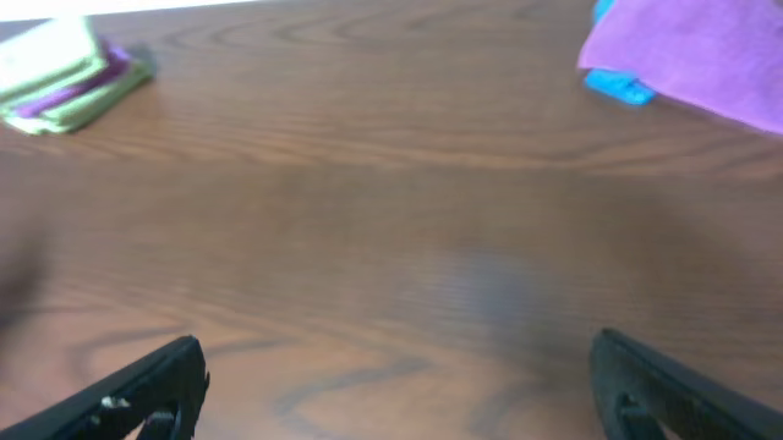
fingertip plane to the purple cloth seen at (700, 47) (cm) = 31.4
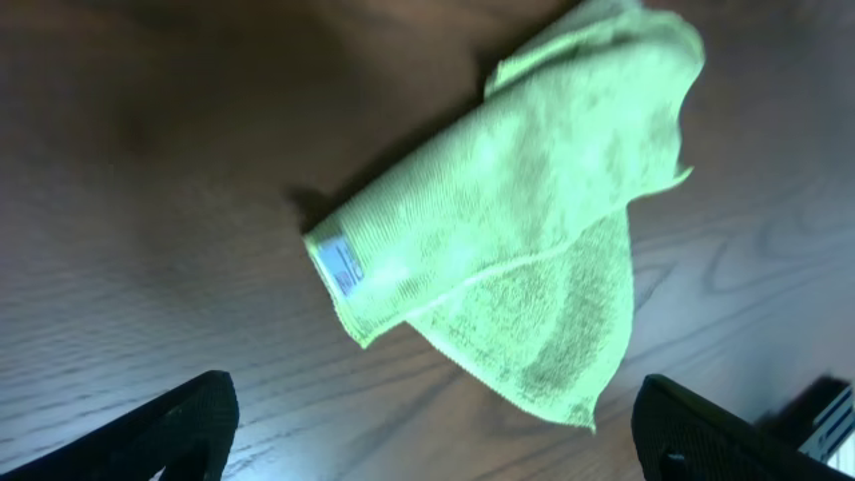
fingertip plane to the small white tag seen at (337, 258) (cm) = 9.4
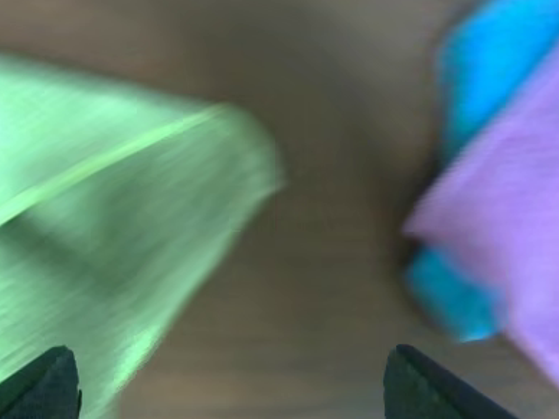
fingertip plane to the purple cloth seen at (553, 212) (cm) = 11.2
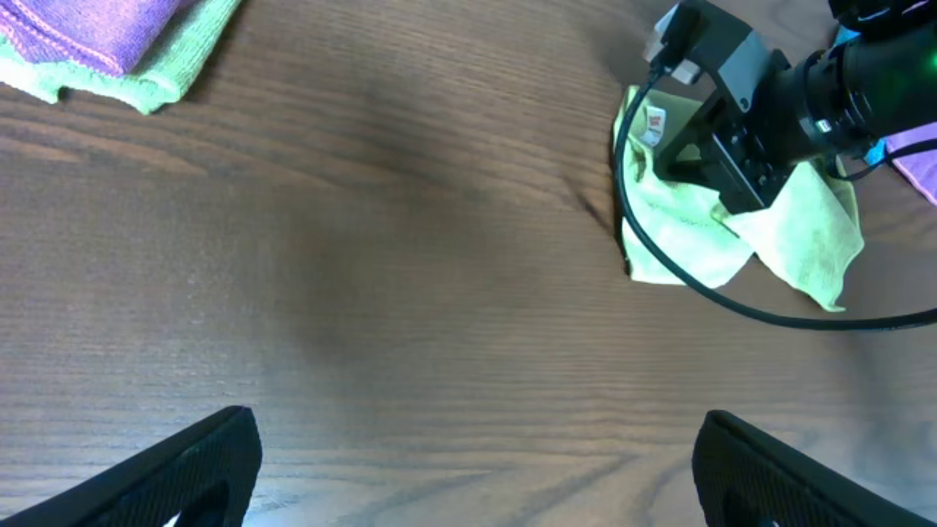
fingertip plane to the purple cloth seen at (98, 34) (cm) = 17.7
